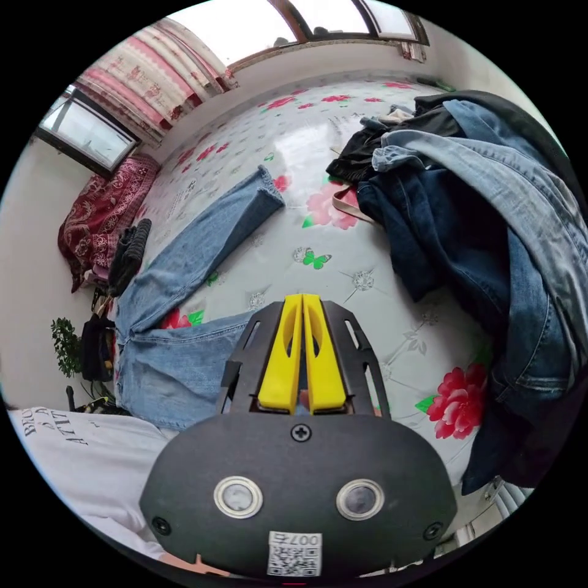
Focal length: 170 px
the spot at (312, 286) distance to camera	29.6 centimeters
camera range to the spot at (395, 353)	22.6 centimeters
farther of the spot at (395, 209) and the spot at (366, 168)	The spot at (366, 168)
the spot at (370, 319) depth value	25.0 centimeters
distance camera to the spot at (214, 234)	42.8 centimeters
